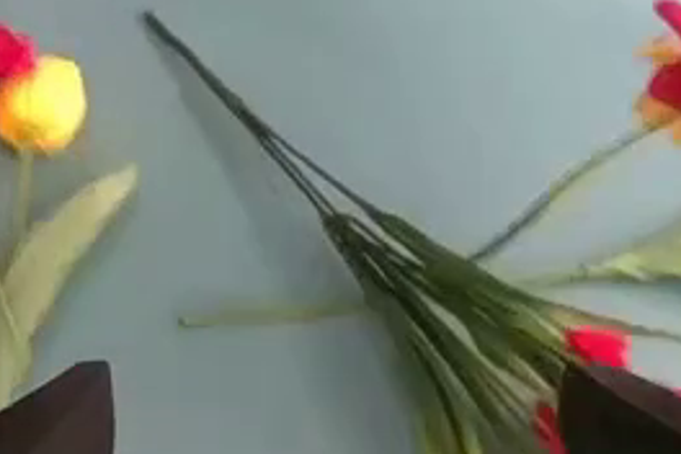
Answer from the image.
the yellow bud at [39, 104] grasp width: 1.5 inches
